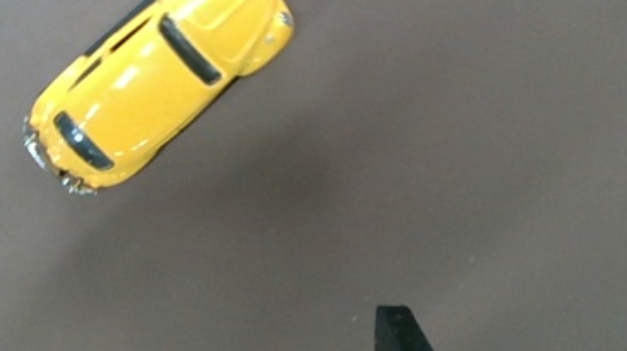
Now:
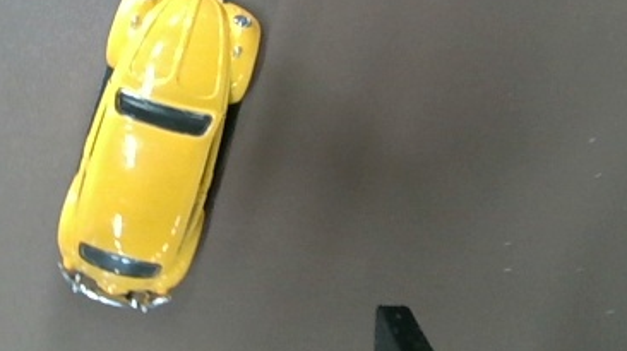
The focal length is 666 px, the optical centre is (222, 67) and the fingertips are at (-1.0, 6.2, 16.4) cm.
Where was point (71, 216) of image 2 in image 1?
[66, 86]
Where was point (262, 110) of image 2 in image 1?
[255, 92]
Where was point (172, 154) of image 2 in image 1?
[177, 85]
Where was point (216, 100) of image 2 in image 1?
[231, 65]
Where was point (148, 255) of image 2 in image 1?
[107, 150]
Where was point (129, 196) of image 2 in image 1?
[121, 96]
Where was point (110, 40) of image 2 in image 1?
out of view
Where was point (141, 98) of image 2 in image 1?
[178, 29]
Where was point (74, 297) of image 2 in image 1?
[20, 149]
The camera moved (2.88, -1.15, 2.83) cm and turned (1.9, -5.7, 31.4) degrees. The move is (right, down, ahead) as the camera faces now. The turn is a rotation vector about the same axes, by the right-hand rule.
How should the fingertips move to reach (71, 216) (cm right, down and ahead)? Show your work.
Match in image 1: (66, 86)
Lens distortion: small
With the camera's turn undone = (66, 86) rotated by (-1.9, 5.7, -31.4) degrees = (169, 167)
Parallax in x = 169 - 71 = 98 px
Pixels from centre = 169 - 222 = -53 px
Depth = (focal length * move right - pixels from centre * move ahead) / parallax = (666 * 2.88 - (-53) * 2.83) / 98 = (1918.08 - (-149.99)) / 98 = 2068.07 / 98 = 21.1 cm
Right of the camera = (x - centre x) * depth / focal length = (71 - 222) * 21.1 / 666 = -4.8 cm
Down from the camera = (y - centre y) * depth / focal length = (216 - 67) * 21.1 / 666 = 4.7 cm
Offset = (right, down, depth) - fingertips = (-4.8, 4.7, 21.1) - (-1.0, 6.2, 16.4) = (-3.8, -1.5, 4.7) cm
Between the fingers? no
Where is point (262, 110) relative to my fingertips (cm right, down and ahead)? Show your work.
Match in image 1: (255, 92)
Lens distortion: small
With the camera's turn undone = (255, 92) rotated by (-1.9, 5.7, -31.4) degrees = (333, 74)
Parallax in x = 333 - 262 = 71 px
Pixels from centre = 333 - 222 = 111 px
Depth = (focal length * move right - pixels from centre * move ahead) / parallax = (666 * 2.88 - 111 * 2.83) / 71 = (1918.08 - 314.13) / 71 = 1603.95 / 71 = 22.6 cm
Right of the camera = (x - centre x) * depth / focal length = (262 - 222) * 22.6 / 666 = 1.4 cm
Down from the camera = (y - centre y) * depth / focal length = (110 - 67) * 22.6 / 666 = 1.5 cm
Offset = (right, down, depth) - fingertips = (1.4, 1.5, 22.6) - (-1.0, 6.2, 16.4) = (2.4, -4.7, 6.2) cm
Between the fingers? no
